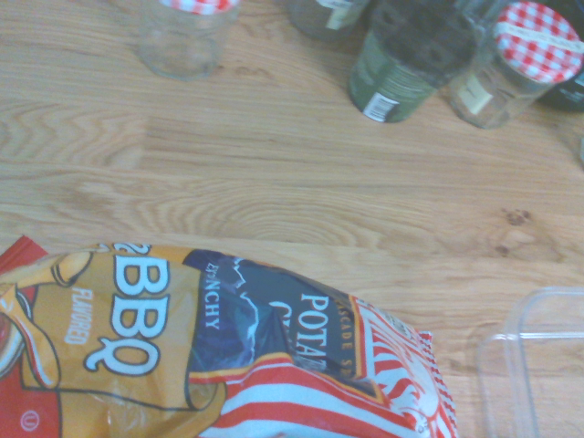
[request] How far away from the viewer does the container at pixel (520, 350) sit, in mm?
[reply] 365
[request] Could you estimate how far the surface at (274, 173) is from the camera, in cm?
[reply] 46.1
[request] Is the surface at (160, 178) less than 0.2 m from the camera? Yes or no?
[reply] No.
